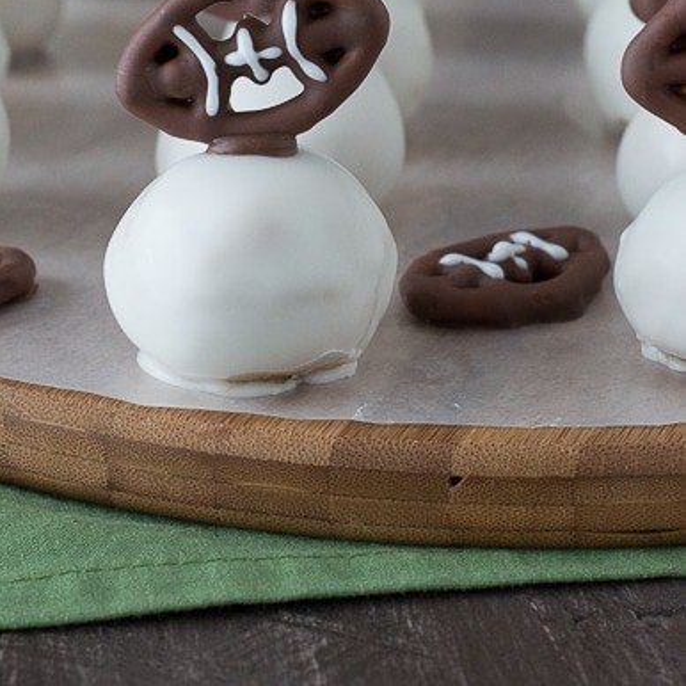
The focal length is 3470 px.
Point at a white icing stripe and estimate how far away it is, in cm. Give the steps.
Position in the image: (205, 66)
Opposite edges: (182, 25), (219, 111)
Size in pixels = √((219 − 182)² + (111 − 25)²) = 94 px
Physical size ≈ 1.1 cm
Distance = focal length × physical size / size in pixels = 3470 × 1.1 / 94 = 40.6 cm
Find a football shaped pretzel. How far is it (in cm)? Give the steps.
Position in the image: (253, 50)
Opposite edges: (118, 93), (384, 11)
Size in pixels = √((384 − 118)² + (93 − 11)²) = 278 px
Physical size ≈ 3.4 cm
Distance = focal length × physical size / size in pixels = 3470 × 3.4 / 278 = 42.4 cm
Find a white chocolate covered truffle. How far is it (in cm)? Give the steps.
Position in the image: (251, 272)
Opposite edges: (109, 287), (393, 258)
Size in pixels = √((393 − 109)² + (287 − 258)²) = 285 px
Physical size ≈ 3.4 cm
Distance = focal length × physical size / size in pixels = 3470 × 3.4 / 285 = 41.4 cm
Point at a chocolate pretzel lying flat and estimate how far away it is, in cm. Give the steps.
Position in the image: (507, 278)
Opposite edges: (400, 294), (608, 263)
Size in pixels = √((608 − 400)² + (294 − 263)²) = 210 px
Physical size ≈ 2.7 cm
Distance = focal length × physical size / size in pixels = 3470 × 2.7 / 210 = 44.6 cm
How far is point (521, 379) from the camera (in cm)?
42.1
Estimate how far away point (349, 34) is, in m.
0.422
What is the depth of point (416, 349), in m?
0.430
